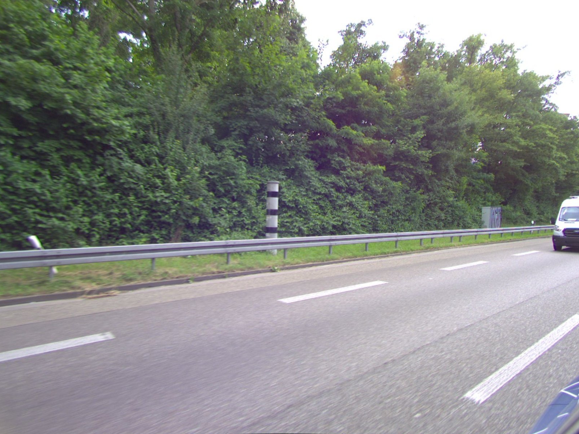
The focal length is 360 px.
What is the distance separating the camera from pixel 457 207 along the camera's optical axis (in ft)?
79.6

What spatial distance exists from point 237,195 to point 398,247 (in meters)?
6.61

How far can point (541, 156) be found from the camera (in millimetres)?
29665

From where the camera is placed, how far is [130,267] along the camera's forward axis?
26.9 ft

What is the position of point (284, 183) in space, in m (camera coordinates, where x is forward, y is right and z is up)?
(14.52, -0.22, 1.29)

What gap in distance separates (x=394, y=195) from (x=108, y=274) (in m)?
14.4

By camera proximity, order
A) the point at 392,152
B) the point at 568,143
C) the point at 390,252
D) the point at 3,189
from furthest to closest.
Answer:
the point at 568,143, the point at 392,152, the point at 390,252, the point at 3,189

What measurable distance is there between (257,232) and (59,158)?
252 inches

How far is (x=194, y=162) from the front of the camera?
1225 centimetres

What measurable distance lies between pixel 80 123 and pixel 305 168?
862 centimetres

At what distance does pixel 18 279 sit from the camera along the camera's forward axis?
681 centimetres

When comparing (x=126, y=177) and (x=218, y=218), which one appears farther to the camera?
(x=218, y=218)

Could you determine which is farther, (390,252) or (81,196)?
(390,252)

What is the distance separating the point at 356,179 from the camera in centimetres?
1702

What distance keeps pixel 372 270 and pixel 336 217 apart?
5.48 m

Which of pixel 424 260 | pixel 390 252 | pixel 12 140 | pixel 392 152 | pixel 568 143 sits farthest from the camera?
pixel 568 143

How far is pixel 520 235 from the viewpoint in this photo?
23793mm

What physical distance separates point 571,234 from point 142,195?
57.7 ft

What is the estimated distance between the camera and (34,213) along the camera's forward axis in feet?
28.7

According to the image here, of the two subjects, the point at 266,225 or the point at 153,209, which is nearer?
the point at 153,209

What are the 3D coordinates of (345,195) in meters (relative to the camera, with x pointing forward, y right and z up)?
(16.87, 2.63, 0.98)

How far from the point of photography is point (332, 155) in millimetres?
17476

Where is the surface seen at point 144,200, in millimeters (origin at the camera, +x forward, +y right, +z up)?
(10599, -4294, 485)
